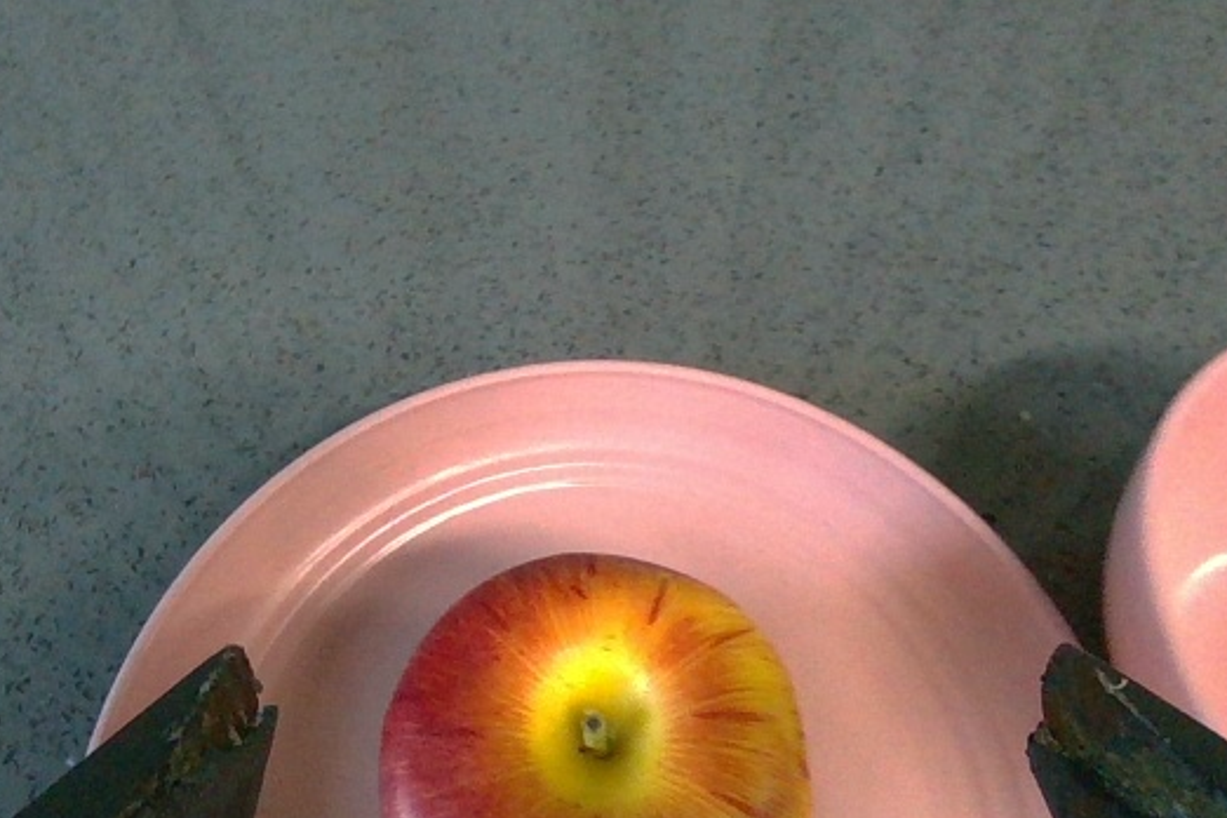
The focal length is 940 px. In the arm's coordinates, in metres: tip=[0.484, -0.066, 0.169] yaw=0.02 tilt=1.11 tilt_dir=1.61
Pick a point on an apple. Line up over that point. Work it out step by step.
Apple: at (598, 802)
Spot straight below the gripper: (612, 768)
Gap right in the image: about -0.002 m
Gap up in the image: about -0.005 m
Image right, in the arm's axes = (cos(yaw), sin(yaw)) = (cos(0.02), sin(0.02)) = (1.000, 0.020)
Image up, in the arm's axes = (-sin(yaw), cos(yaw)) = (-0.020, 1.000)
Move = gap right * image right + gap up * image up = -0.002 * (1.000, 0.020) + (-0.005) * (-0.020, 1.000) = (-0.002, -0.005) m
New position = tip + move = (0.484, -0.066) + (-0.002, -0.005) = (0.482, -0.071) m
Distance to move = sqrt((-0.002)^2 + (-0.005)^2) = 0.005 m
Already lined up (within 0.02 m)? 0.005 < 0.02, so yes
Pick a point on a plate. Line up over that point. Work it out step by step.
Plate: at (915, 635)
Spot straight below the gripper: (612, 768)
Gap right in the image: about 0.069 m
Gap up in the image: about 0.044 m
Image right, in the arm's axes = (cos(yaw), sin(yaw)) = (cos(0.02), sin(0.02)) = (1.000, 0.020)
Image up, in the arm's axes = (-sin(yaw), cos(yaw)) = (-0.020, 1.000)
Move = gap right * image right + gap up * image up = 0.069 * (1.000, 0.020) + 0.044 * (-0.020, 1.000) = (0.068, 0.045) m
New position = tip + move = (0.484, -0.066) + (0.068, 0.045) = (0.552, -0.021) m
Distance to move = sqrt(0.068^2 + 0.045^2) = 0.082 m
Already lined up (within 0.02 m)? 0.082 >= 0.02, so no
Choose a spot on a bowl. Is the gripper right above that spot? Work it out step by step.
Bowl: at (1202, 584)
Spot straight below the gripper: (612, 768)
Gap right in the image: about 0.144 m
Gap up in the image: about 0.061 m
Image right, in the arm's axes = (cos(yaw), sin(yaw)) = (cos(0.02), sin(0.02)) = (1.000, 0.020)
Image up, in the arm's axes = (-sin(yaw), cos(yaw)) = (-0.020, 1.000)
Move = gap right * image right + gap up * image up = 0.144 * (1.000, 0.020) + 0.061 * (-0.020, 1.000) = (0.143, 0.064) m
New position = tip + move = (0.484, -0.066) + (0.143, 0.064) = (0.627, -0.002) m
Distance to move = sqrt(0.143^2 + 0.064^2) = 0.157 m
Lined up (within 0.02 m)? 0.157 >= 0.02, so no
